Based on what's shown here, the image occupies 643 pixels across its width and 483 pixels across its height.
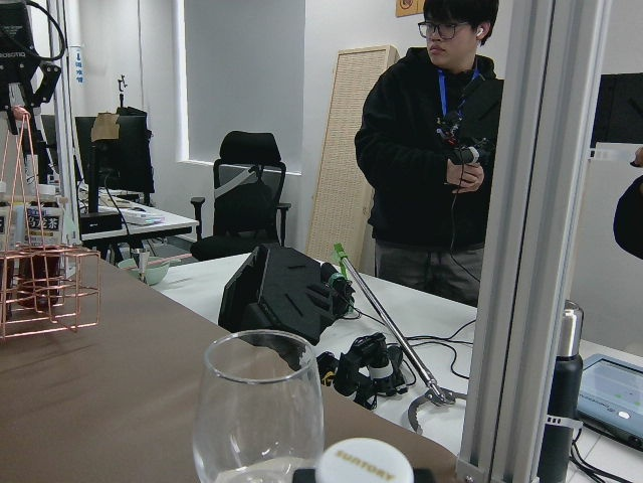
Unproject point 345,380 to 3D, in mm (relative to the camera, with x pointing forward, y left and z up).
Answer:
(694, -33, -210)

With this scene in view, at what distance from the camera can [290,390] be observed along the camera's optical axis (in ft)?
0.792

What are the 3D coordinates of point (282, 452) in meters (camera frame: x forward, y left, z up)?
(0.249, 0.021, -0.114)

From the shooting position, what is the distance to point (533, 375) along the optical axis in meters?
0.389

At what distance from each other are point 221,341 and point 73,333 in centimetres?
57.1

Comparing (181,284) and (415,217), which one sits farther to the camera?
(415,217)

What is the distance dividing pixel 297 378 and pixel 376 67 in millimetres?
2557

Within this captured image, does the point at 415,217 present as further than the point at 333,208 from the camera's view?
No

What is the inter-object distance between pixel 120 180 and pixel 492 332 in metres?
1.956

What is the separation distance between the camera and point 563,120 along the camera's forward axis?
346 mm

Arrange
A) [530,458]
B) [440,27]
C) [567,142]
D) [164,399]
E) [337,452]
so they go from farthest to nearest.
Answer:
[440,27] → [164,399] → [530,458] → [567,142] → [337,452]

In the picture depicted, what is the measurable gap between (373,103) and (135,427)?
45.19 inches

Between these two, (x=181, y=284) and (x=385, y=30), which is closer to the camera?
(x=181, y=284)

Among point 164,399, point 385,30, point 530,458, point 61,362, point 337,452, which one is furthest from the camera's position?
point 385,30

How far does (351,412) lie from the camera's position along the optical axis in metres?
0.554

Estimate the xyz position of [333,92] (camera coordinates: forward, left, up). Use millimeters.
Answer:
(2760, -61, 878)

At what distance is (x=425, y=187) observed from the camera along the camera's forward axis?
1312 mm

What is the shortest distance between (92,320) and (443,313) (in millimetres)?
785

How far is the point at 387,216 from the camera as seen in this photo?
57.75 inches

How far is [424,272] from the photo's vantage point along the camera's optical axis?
4.753ft

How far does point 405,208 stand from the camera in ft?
4.650

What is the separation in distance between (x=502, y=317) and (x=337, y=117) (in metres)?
2.475

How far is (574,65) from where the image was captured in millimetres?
336
